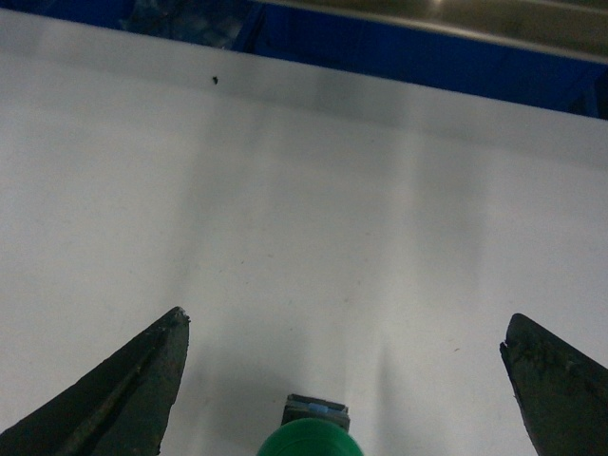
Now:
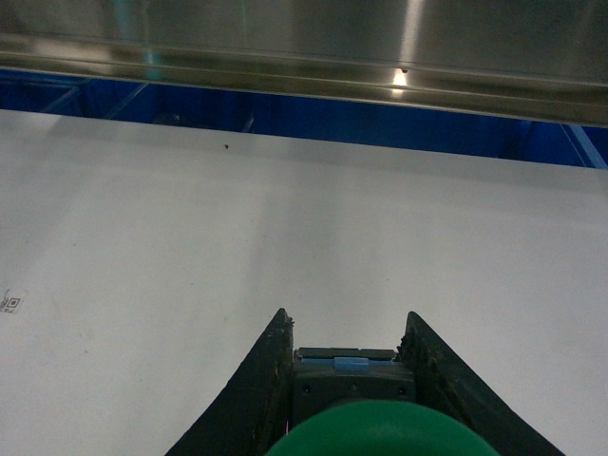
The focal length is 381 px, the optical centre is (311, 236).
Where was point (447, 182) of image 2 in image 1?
[561, 167]
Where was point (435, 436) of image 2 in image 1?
on the gripper
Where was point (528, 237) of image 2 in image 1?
out of view
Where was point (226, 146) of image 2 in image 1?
[214, 79]
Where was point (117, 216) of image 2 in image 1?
[43, 203]
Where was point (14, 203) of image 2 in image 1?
out of view
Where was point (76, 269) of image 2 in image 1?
out of view
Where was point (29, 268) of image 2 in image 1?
out of view
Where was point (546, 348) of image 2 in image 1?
out of view
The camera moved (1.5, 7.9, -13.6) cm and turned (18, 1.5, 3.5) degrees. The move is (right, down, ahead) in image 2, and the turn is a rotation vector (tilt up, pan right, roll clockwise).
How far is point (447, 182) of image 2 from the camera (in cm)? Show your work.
In image 1: (561, 167)
Lens distortion: small
Corrected for the turn = (561, 167) rotated by (-18, -1.5, -3.5) degrees = (543, 273)
Disparity in x = 543 - 447 = 96 px
Pixels from centre = 543 - 311 = 232 px
Depth = (focal length * move right - pixels from centre * move ahead) / disparity = (381 * 1.5 - 232 * (-13.6)) / 96 = (571.5 - (-3155.2)) / 96 = 3726.7 / 96 = 38.8 cm
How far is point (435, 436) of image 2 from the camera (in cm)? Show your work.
In image 1: it moves with the camera, so can't triangulate
Depth ≈ 7.0 cm
